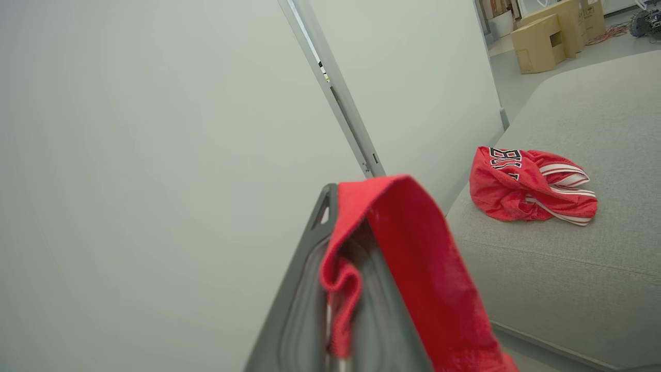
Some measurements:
nearer to lens (the spot at pixel <520, 126> / the spot at pixel <591, 266>): The spot at pixel <591, 266>
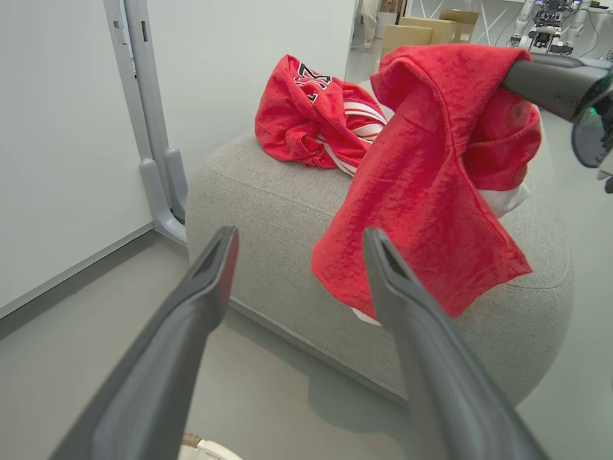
nearer to lens (the spot at pixel <329, 417> / the spot at pixel <604, 23>): The spot at pixel <329, 417>
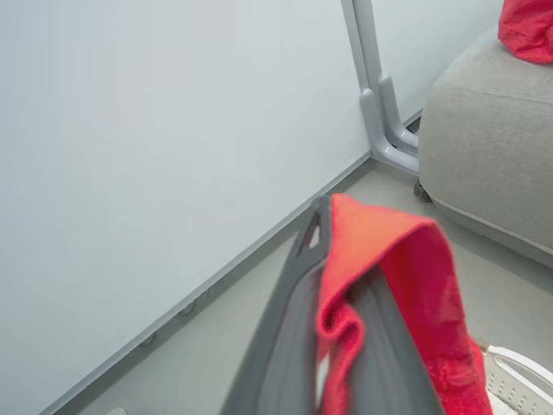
nearer to lens (the spot at pixel <107, 277> / the spot at pixel <232, 258>): The spot at pixel <107, 277>
